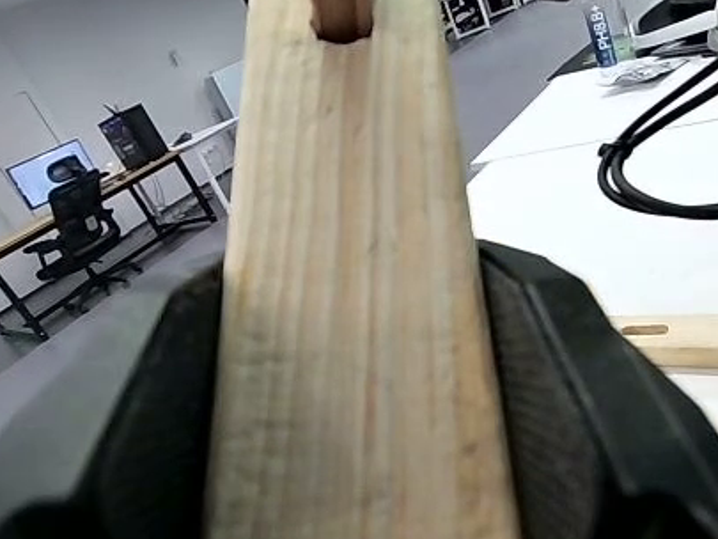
Q: camera to the surface at (x=408, y=523) distance pls
No need to be exact. Spell it out.
A: seven centimetres
Q: Kindly provide the distance between the surface at (x=509, y=348) and the surface at (x=282, y=374). No need to be exact. Spell it out.
A: three centimetres
Q: Camera distance of the surface at (x=538, y=353)? No need to be exact. Spell it out.
A: seven centimetres
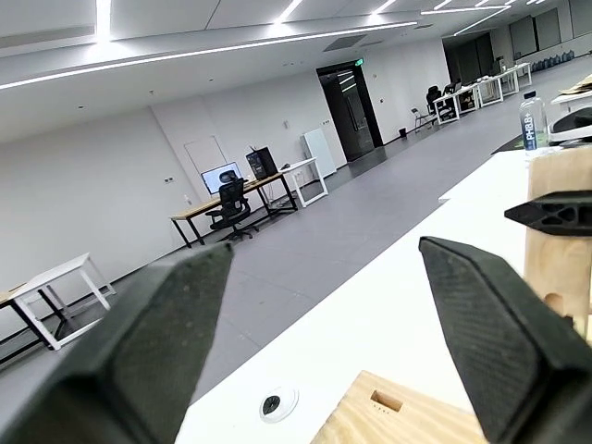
Q: camera to the surface at (x=241, y=412) distance pls
No need to be exact. Spell it out.
A: thirty-nine centimetres
Q: Kindly provide the distance between the surface at (x=534, y=152) and the surface at (x=470, y=339). No need to be exact. Spell it out.
A: one hundred seven centimetres
Q: Camera distance of the surface at (x=534, y=152)? No need to be exact. Spell it out.
A: eighty-six centimetres
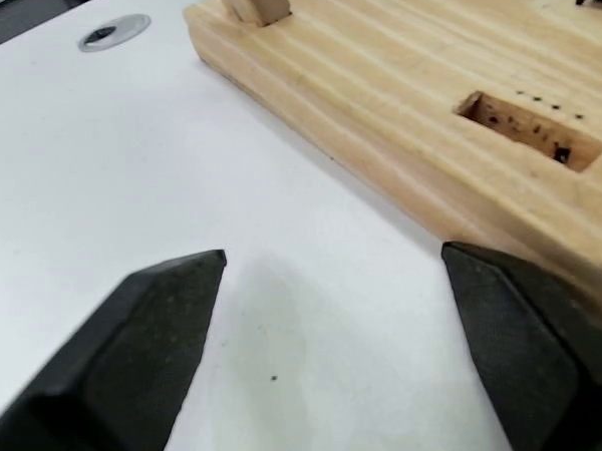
Q: camera to the surface at (x=246, y=241) distance pls
No need to be exact. Spell it out.
A: twelve centimetres
Q: Kindly provide the distance between the surface at (x=136, y=330) and the surface at (x=493, y=291). No need to be exact. Spell it out.
A: eight centimetres
Q: Camera distance of the surface at (x=405, y=398)? No need to be exact. Spell it out.
A: eight centimetres
